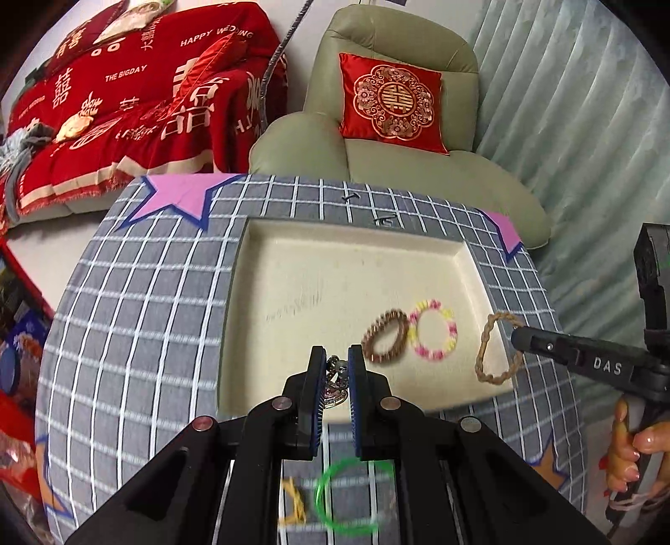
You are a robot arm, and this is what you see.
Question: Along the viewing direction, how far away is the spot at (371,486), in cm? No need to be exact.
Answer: 17 cm from the camera.

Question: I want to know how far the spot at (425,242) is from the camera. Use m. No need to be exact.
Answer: Looks like 0.33 m.

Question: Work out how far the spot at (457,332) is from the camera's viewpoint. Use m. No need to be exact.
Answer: Estimated at 0.28 m.

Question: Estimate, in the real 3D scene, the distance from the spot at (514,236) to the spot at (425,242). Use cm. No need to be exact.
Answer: I'd say 28 cm.

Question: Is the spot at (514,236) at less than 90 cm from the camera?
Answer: yes

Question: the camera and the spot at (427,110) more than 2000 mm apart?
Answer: no

